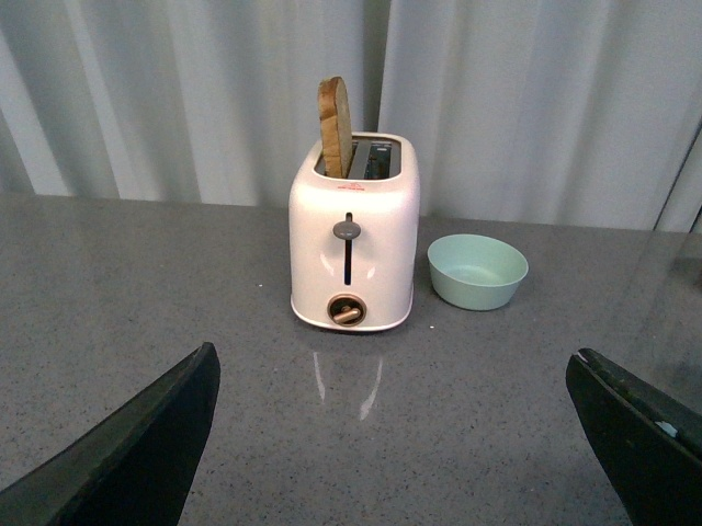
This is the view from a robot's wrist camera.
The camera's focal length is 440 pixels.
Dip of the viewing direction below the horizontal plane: 30 deg
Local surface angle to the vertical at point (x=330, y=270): 0 deg
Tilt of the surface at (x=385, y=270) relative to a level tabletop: 88 deg
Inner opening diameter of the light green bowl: 12.1 cm
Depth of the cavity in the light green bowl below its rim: 4.3 cm
